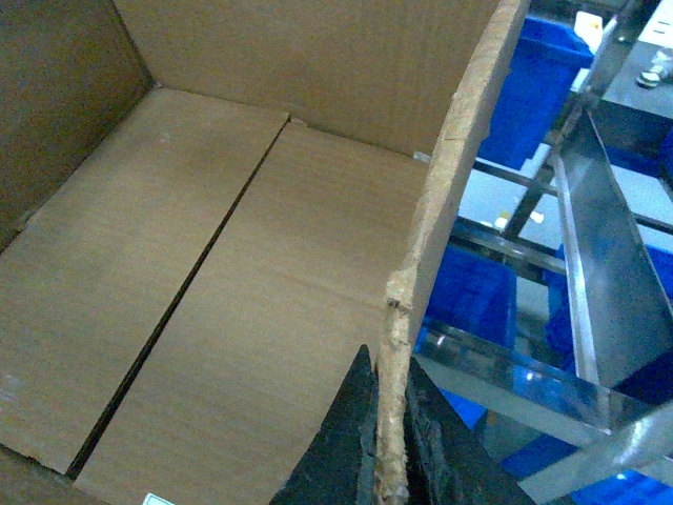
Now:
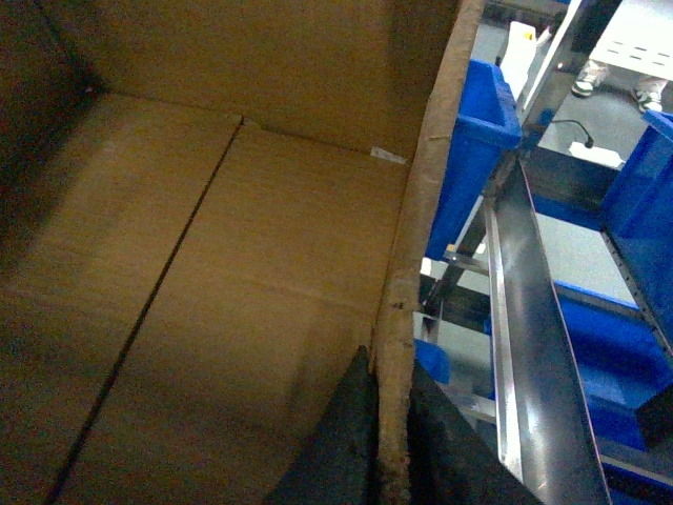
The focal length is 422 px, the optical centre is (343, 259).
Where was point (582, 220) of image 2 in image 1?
[640, 167]
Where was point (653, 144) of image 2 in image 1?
out of view
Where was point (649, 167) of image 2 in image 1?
out of view
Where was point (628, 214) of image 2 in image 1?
out of view
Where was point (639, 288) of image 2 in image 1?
out of view
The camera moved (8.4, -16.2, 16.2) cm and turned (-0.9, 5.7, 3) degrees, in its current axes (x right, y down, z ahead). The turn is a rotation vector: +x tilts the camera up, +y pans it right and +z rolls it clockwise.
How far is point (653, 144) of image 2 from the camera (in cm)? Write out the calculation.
Match in image 1: out of view, so can't triangulate
Depth ≈ 61.0 cm
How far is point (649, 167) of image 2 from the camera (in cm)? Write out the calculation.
Match in image 1: out of view, so can't triangulate
Depth ≈ 61.3 cm
